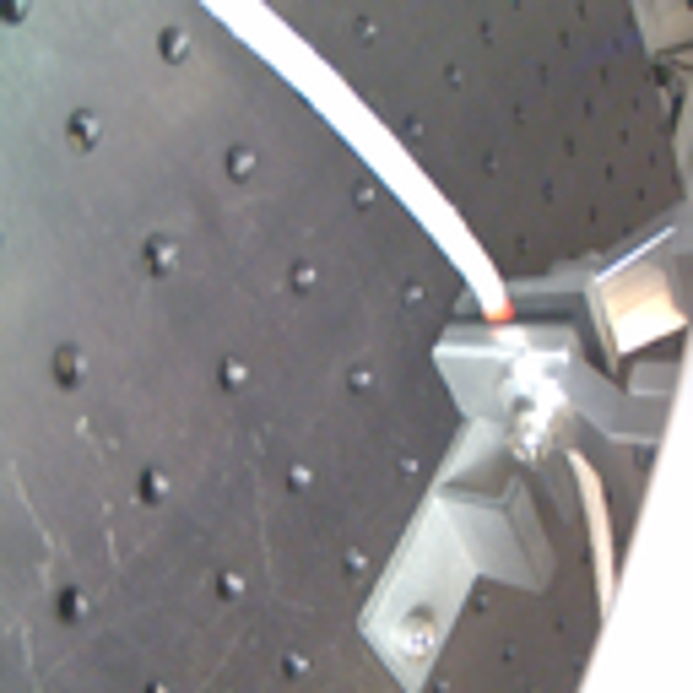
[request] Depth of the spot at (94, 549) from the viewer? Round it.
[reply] Around 10 centimeters.
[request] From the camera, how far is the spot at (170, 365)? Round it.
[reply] Around 11 centimeters.
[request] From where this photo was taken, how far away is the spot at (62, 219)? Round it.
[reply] Around 10 centimeters.
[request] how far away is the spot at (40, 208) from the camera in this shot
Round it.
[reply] Around 9 centimeters.
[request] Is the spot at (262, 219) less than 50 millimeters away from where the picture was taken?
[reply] No.
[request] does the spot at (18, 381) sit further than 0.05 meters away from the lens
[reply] Yes.
